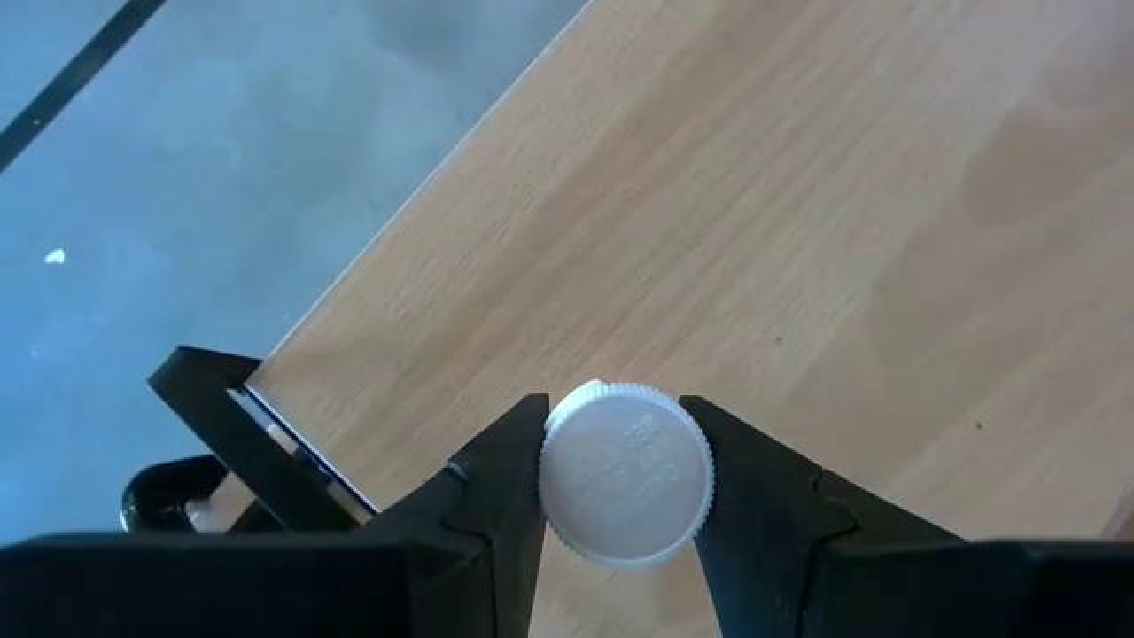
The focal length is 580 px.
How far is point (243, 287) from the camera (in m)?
1.20
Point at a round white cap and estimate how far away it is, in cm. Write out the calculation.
Position in the image: (628, 458)
Edges: (626, 383), (626, 566)
Apparent size = 566 - 383 = 183 px
True size ≈ 2.7 cm
Distance = focal length * true size / apparent size = 580 * 2.7 / 183 = 8.6 cm
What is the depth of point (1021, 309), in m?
0.15
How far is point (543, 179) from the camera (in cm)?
16.2
